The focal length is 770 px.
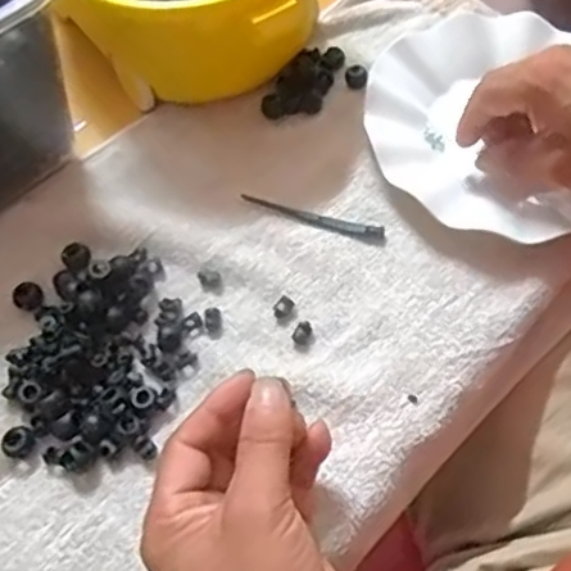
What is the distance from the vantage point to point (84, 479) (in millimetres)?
409

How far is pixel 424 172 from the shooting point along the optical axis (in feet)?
1.567

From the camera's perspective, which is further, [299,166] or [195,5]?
[299,166]

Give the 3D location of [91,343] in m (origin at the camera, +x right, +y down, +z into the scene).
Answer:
(-0.102, 0.030, 0.430)

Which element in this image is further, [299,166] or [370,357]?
[299,166]

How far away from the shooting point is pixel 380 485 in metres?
0.397

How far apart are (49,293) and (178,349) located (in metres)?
0.084

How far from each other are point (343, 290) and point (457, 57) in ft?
0.654

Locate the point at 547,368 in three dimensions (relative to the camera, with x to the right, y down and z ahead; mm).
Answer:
(168, 54, 487)

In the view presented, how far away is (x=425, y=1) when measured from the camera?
0.562 metres

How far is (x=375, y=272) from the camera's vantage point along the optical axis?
45.4cm

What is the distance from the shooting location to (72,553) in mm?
392

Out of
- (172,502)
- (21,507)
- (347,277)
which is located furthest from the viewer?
(347,277)

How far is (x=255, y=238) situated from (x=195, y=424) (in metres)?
0.141

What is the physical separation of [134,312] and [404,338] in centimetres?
15.2

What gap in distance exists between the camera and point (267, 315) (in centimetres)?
44.5

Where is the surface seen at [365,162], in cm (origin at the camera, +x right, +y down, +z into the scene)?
(5.1, -7.9, 48.9)

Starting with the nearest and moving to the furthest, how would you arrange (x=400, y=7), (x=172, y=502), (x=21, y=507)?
(x=172, y=502)
(x=21, y=507)
(x=400, y=7)

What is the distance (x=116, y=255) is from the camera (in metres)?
0.464

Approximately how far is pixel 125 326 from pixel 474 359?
7.61 inches

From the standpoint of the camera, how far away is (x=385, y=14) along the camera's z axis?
55.4cm

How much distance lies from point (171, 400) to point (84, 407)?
1.70 inches
